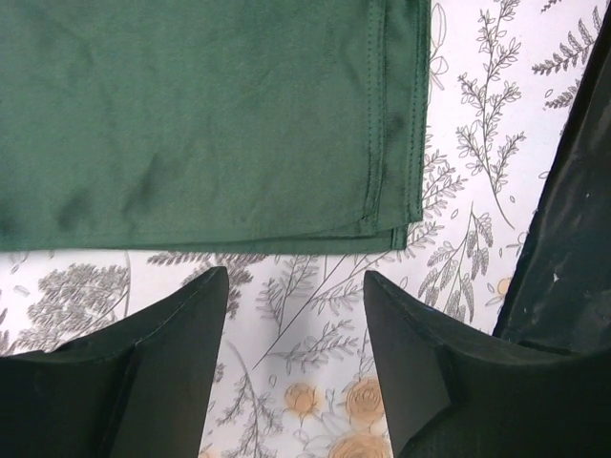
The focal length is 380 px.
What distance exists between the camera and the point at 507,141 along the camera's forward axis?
19.9cm

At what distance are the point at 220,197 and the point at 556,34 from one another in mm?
192

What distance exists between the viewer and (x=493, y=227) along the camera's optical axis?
20.6 centimetres

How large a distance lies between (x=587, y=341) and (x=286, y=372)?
184 mm

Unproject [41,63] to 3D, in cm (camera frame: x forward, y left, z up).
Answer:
(17.3, 12.0, 7.9)

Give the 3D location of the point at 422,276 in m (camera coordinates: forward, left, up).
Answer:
(0.208, -0.069, -0.024)

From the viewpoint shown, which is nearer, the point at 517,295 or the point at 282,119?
the point at 282,119

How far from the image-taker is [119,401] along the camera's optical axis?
0.202ft

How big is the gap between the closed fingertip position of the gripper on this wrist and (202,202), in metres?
0.070

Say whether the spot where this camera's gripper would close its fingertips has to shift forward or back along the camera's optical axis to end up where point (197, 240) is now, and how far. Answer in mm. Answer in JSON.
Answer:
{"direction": "forward", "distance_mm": 43}

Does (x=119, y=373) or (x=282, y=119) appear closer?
(x=119, y=373)

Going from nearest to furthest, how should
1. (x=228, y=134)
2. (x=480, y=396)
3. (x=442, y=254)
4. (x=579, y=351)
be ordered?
(x=480, y=396)
(x=228, y=134)
(x=442, y=254)
(x=579, y=351)

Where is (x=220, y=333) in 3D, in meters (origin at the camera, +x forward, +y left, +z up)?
(0.140, 0.029, -0.038)

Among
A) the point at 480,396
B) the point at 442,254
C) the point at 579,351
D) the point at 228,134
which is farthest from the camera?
the point at 579,351

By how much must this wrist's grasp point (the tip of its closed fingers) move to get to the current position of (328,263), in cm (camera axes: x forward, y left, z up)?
(5.3, -1.8, 0.1)

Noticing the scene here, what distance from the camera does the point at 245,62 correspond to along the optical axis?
7.07 inches

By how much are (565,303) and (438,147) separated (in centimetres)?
12.4

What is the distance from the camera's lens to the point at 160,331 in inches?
3.29

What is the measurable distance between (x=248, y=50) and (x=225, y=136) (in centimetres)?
4.3

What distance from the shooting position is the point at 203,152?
0.609 ft

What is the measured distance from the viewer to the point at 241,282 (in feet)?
0.656

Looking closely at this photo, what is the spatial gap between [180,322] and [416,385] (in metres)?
0.058

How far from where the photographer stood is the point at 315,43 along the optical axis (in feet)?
0.591

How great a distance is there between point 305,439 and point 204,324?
0.145 m

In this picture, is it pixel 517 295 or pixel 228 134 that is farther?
pixel 517 295

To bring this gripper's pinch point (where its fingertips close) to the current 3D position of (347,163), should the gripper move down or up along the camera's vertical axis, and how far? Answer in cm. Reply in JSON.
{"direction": "up", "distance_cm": 5.3}

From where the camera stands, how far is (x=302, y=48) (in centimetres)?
18.0
